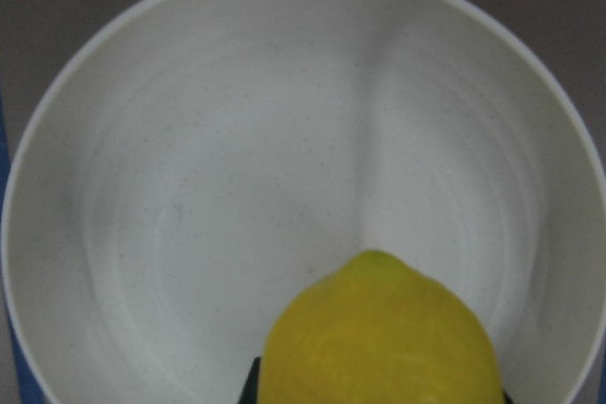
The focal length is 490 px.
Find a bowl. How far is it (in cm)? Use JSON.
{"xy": [279, 118], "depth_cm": 16.9}
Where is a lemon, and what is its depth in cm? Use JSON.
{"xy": [380, 366], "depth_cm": 9.6}
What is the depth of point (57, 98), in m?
0.15
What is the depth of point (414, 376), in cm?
9.5
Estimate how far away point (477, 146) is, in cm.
16.8
